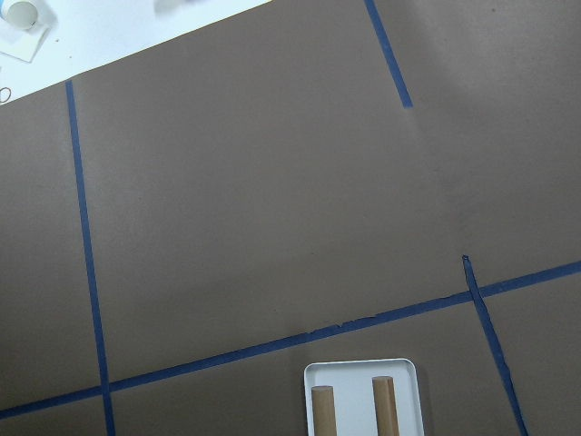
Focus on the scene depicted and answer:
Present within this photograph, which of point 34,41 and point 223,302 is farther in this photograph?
point 34,41

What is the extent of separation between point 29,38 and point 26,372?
559 millimetres

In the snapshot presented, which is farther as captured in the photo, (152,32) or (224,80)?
(152,32)

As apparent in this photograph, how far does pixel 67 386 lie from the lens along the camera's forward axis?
0.475 m

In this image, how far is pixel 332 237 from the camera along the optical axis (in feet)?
1.467

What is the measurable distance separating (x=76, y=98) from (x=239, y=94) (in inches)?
9.08

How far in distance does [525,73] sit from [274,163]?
0.922ft

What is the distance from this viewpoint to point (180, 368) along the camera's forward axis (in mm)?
452

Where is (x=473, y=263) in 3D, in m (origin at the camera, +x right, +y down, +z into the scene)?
(0.178, 0.042, 0.411)

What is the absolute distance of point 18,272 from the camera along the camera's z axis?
523mm

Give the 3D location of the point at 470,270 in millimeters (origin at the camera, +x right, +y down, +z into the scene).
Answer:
(175, 48, 411)

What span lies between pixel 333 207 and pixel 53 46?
58.5 cm

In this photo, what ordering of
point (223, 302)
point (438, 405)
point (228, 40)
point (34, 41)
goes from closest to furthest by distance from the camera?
1. point (438, 405)
2. point (223, 302)
3. point (228, 40)
4. point (34, 41)

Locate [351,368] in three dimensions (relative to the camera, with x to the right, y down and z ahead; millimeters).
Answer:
(59, 145, 413)

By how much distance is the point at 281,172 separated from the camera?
1.562ft

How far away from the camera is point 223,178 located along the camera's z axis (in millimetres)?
490

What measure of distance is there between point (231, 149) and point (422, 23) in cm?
26.1

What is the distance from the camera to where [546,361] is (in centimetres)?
37.9

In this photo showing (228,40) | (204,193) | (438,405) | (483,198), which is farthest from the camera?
(228,40)

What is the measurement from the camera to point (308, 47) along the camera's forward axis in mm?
504

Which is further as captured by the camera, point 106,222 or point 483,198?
point 106,222

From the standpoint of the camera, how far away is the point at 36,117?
0.571m

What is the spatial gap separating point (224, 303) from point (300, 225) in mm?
117
